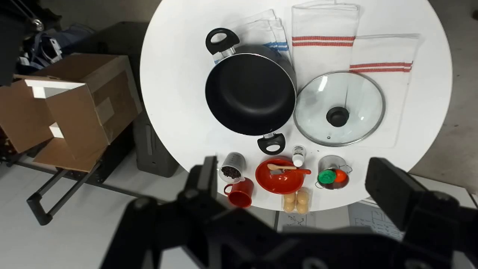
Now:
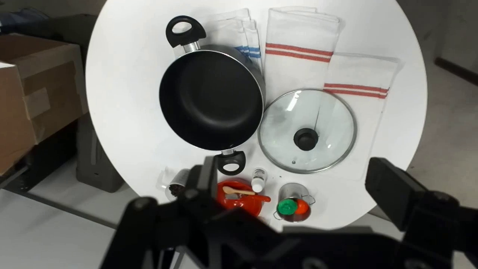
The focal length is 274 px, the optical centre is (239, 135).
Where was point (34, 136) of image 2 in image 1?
[107, 138]
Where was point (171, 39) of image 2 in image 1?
[210, 47]
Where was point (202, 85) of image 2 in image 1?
[240, 80]
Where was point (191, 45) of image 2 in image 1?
[228, 51]
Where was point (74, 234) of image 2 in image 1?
hidden
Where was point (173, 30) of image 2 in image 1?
[211, 41]
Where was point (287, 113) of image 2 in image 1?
[318, 95]
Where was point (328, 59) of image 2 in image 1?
[351, 44]
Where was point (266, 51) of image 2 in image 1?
[293, 44]
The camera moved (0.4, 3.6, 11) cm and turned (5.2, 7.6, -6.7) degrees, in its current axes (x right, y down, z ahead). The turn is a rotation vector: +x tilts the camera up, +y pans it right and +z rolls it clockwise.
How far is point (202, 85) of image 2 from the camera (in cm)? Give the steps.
In image 1: (240, 80)
Lens distortion: small
Corrected for the turn = (240, 80) rotated by (-5.2, -7.6, 6.7) degrees = (209, 104)
Disparity in y = 104 − 85 = 19 px
Pixels from centre = 104 − 135 = -31 px
Depth = (focal length × move down − pixels from centre × move ahead) ÷ disparity = (274 × 3.6 − (-31) × 11) ÷ 19 = (986.4 − (-341)) ÷ 19 = 1327.4 ÷ 19 = 69.9 cm
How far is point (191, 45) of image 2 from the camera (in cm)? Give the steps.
In image 1: (228, 51)
Lens distortion: small
Corrected for the turn = (228, 51) rotated by (-5.2, -7.6, 6.7) degrees = (200, 74)
Disparity in y = 74 − 45 = 29 px
Pixels from centre = 74 − 135 = -61 px
Depth = (focal length × move down − pixels from centre × move ahead) ÷ disparity = (274 × 3.6 − (-61) × 11) ÷ 29 = (986.4 − (-671)) ÷ 29 = 1657.4 ÷ 29 = 57.2 cm
